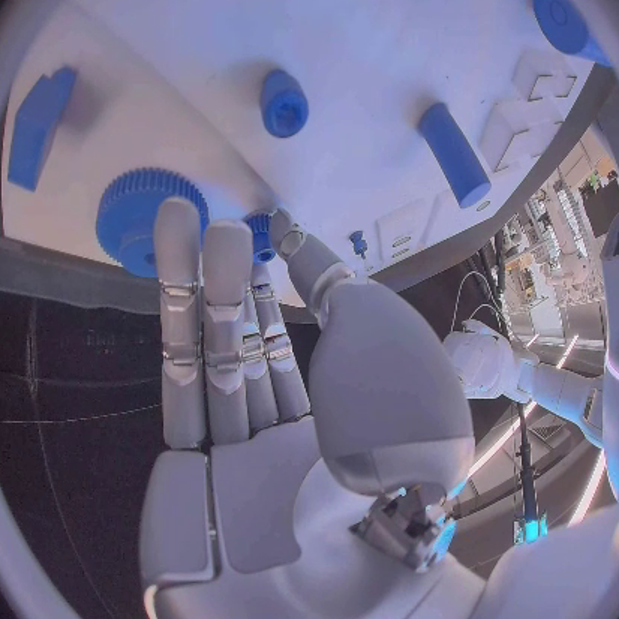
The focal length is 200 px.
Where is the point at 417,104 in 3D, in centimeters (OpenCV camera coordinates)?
(4.6, -7.1, 6.1)

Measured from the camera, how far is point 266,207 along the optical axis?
11.8 cm

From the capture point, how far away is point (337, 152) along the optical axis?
8.2 centimetres

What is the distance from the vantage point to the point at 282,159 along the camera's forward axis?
3.01 inches

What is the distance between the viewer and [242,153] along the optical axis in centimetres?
6.6

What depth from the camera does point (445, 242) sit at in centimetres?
30.5

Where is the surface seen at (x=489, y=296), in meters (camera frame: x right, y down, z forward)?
(0.703, -0.037, 0.600)

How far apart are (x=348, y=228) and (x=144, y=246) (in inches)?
6.08

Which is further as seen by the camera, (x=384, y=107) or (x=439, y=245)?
(x=439, y=245)

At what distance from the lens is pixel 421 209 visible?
172 millimetres

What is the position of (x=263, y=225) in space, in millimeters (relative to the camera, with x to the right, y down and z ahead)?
(-29, -42, 119)

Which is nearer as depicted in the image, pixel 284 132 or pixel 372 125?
pixel 284 132

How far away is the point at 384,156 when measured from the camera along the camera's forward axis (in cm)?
9.0

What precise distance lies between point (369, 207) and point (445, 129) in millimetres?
88

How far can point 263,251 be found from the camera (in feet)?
0.408

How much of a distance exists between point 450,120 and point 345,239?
0.440ft

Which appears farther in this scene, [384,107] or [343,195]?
[343,195]

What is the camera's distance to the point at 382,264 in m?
0.310

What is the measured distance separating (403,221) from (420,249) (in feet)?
0.480

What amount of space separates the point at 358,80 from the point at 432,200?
0.154 m

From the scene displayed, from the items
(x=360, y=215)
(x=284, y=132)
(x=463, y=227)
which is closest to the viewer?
(x=284, y=132)

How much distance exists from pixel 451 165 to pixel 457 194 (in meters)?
0.010

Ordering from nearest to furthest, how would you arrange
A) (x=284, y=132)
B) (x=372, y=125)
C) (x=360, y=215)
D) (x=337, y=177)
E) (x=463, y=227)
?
(x=284, y=132)
(x=372, y=125)
(x=337, y=177)
(x=360, y=215)
(x=463, y=227)
